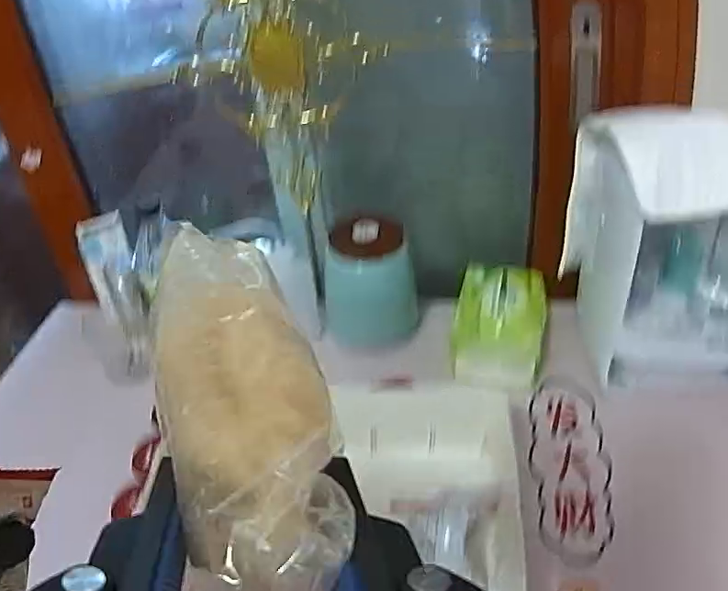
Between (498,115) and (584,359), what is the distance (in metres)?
0.29

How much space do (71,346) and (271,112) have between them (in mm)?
427

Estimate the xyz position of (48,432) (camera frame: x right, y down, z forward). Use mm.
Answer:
(-377, 166, 585)

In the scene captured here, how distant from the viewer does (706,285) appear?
18.94 inches

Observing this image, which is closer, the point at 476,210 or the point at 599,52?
the point at 599,52

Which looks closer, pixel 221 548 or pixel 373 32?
pixel 221 548

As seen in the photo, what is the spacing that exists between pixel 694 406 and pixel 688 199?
265mm

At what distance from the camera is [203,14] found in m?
0.54

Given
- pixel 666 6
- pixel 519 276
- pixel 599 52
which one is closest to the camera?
pixel 666 6

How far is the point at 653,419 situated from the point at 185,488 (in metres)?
0.58

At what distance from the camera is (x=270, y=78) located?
588 millimetres

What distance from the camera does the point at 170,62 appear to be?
0.58m

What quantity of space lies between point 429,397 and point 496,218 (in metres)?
0.29

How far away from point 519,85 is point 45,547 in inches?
27.85

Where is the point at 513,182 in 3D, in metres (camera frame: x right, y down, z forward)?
(0.185, -0.137, 0.659)

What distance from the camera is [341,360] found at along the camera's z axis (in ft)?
2.14

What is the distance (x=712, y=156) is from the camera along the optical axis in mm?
411

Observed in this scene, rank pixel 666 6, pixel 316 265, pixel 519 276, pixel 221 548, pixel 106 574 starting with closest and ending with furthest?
1. pixel 106 574
2. pixel 221 548
3. pixel 666 6
4. pixel 519 276
5. pixel 316 265

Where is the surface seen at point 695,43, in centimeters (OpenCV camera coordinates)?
(37.2, -26.9, 48.7)

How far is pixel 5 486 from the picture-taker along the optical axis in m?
0.17

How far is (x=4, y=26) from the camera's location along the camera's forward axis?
0.52 m

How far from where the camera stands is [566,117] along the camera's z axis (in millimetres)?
582

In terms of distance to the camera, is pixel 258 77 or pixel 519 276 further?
pixel 519 276
